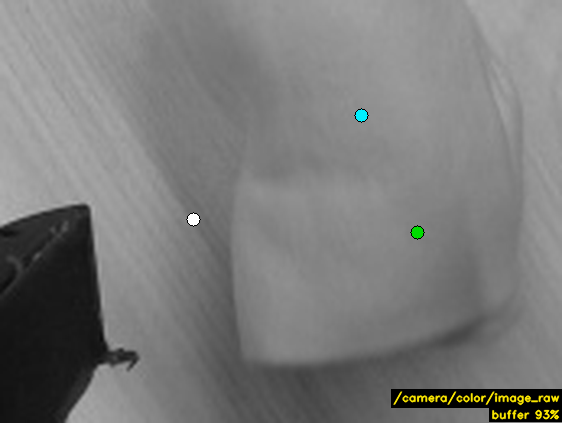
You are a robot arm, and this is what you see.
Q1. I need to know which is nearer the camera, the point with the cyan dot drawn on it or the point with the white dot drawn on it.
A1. the point with the cyan dot drawn on it

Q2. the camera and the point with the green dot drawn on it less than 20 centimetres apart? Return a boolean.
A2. true

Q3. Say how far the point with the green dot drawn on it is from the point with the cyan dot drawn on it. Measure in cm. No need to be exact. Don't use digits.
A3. two centimetres

